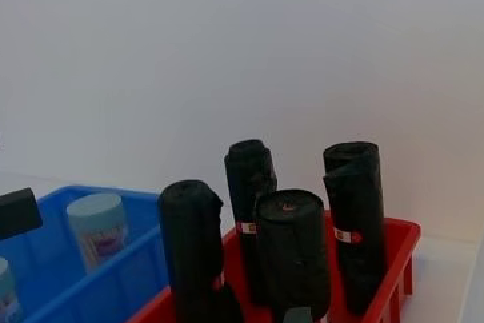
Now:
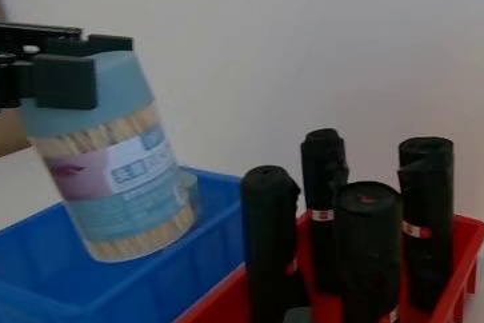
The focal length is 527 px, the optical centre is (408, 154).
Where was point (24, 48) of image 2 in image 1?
out of view
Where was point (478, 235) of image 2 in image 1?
[410, 236]
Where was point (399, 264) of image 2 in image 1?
[326, 271]
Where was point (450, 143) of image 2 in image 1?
[374, 147]
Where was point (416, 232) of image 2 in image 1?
[347, 238]
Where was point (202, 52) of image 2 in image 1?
[121, 68]
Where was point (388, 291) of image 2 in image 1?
[316, 298]
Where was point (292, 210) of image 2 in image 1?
[216, 223]
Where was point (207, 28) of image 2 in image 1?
[125, 43]
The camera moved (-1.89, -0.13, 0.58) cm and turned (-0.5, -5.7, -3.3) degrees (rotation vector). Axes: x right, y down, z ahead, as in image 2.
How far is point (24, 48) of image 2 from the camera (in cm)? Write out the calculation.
In image 1: out of view, so can't triangulate
Depth ≈ 23.4 cm
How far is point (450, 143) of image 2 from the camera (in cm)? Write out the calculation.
In image 1: (374, 147)
Lens distortion: small
With the camera's turn undone = (374, 147) rotated by (0.5, 5.7, 3.3) degrees = (427, 142)
Disparity in x = 427 - 450 = -23 px
Pixels from centre = 427 - 408 = 19 px
Depth = (focal length · move right - pixels from centre · move ahead) / disparity = (527 · (-1.89) - 19 · 0.58) / (-23) = (-996.03 - 11.02) / (-23) = -1007.05 / (-23) = 43.8 cm
